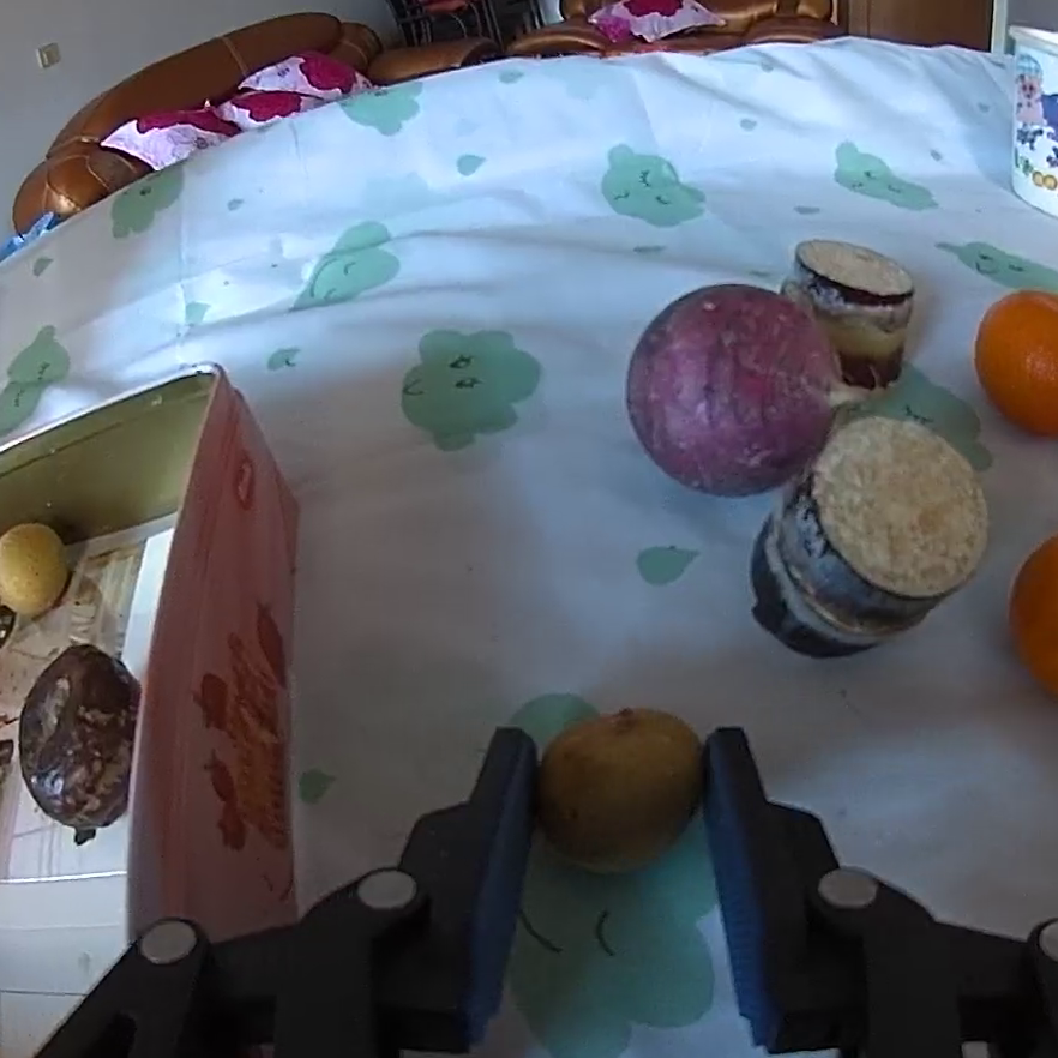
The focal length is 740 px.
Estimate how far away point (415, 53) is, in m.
2.675
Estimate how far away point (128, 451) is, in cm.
17.0
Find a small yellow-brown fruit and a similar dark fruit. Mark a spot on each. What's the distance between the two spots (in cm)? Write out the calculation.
Small yellow-brown fruit: pixel (621, 782), depth: about 10.7 cm
Similar dark fruit: pixel (82, 707), depth: about 11.5 cm
Difference in the image plane: about 10.7 cm
Depth difference = 11.5 - 10.7 = 0.8 cm
Distance = sqrt(difference in the image plane^2 + depth difference^2) = sqrt(10.7^2 + 0.8^2) = 10.7 cm
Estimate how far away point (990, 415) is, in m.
0.192
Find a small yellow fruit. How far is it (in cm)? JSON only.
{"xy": [28, 560], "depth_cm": 15.9}
